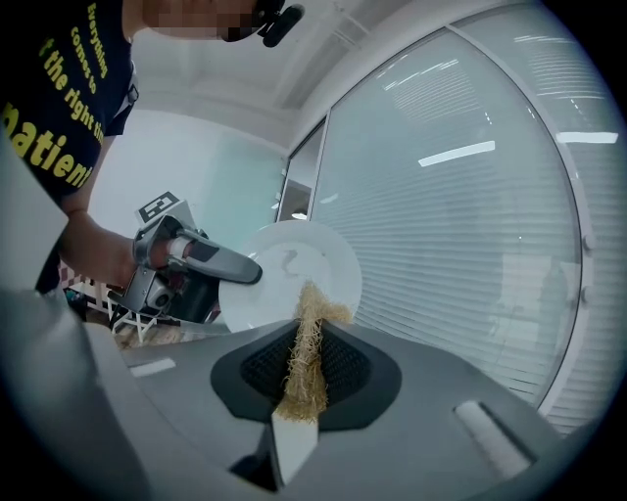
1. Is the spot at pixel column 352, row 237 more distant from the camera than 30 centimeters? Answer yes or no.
yes
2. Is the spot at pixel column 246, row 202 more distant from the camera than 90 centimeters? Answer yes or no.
yes
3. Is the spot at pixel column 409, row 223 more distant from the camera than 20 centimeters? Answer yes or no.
yes
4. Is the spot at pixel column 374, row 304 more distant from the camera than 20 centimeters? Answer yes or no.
yes
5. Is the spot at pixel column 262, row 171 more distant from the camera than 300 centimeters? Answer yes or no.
no
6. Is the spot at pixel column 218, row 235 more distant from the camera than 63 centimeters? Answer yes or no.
yes
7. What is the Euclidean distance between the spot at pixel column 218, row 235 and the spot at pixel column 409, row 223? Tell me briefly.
About 161.1 centimeters apart.
